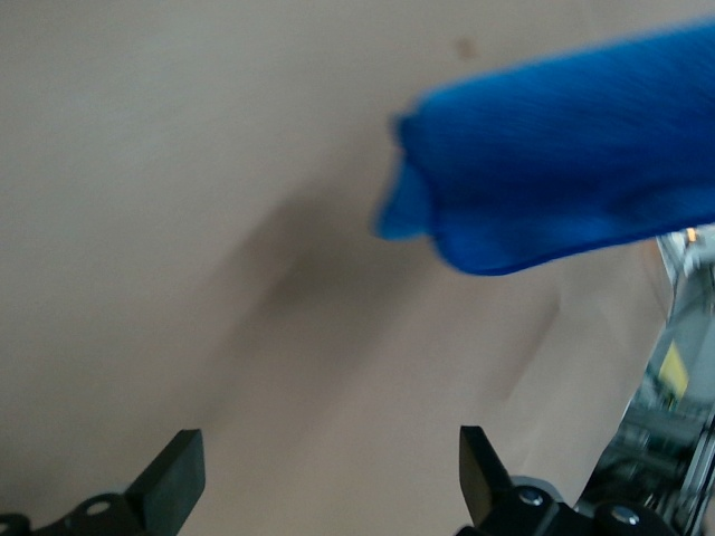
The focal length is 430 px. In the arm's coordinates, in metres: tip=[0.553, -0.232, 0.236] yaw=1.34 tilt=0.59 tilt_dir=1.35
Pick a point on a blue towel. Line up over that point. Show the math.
Blue towel: at (537, 162)
Spot straight below the gripper: (188, 329)
Gap right in the image ≈ 0.119 m
Gap up in the image ≈ 0.111 m
Image right, in the arm's axes = (cos(yaw), sin(yaw)) = (cos(1.34), sin(1.34)) = (0.229, 0.973)
Image up, in the arm's axes = (-sin(yaw), cos(yaw)) = (-0.973, 0.229)
Move = gap right * image right + gap up * image up = 0.119 * (0.229, 0.973) + 0.111 * (-0.973, 0.229) = (-0.081, 0.141) m
Goal = tip + move = (0.553, -0.232) + (-0.081, 0.141) = (0.472, -0.091) m
Length of the move = sqrt((-0.081)^2 + 0.141^2) = 0.163 m
Lined up to begin with (within 0.02 m)? 0.163 >= 0.02, so no
